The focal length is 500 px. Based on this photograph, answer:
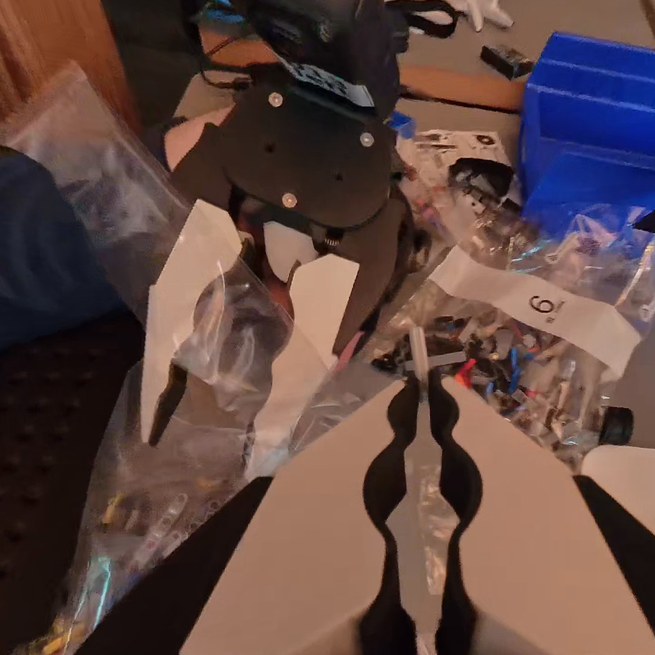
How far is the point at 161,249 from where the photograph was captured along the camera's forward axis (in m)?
0.233

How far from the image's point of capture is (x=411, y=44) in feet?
2.231

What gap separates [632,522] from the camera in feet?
0.232

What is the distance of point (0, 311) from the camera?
40.1 centimetres

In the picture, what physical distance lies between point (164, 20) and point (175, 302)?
2551 mm

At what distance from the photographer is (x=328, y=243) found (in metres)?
0.232

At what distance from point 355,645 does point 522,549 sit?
0.095 ft

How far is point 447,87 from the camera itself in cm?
65.5

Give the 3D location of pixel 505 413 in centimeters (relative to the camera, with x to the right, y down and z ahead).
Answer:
(13.8, 6.6, 35.5)

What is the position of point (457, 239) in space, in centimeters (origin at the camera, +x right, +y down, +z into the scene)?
(12.6, -7.6, 47.3)

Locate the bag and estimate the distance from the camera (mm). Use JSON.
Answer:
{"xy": [137, 529], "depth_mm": 335}

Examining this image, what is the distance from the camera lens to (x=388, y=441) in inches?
3.94

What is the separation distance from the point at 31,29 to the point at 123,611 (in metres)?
0.698

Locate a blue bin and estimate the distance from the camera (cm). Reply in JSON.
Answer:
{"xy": [634, 135], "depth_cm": 58.5}

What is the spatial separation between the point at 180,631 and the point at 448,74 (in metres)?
0.687

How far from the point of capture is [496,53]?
25.10 inches
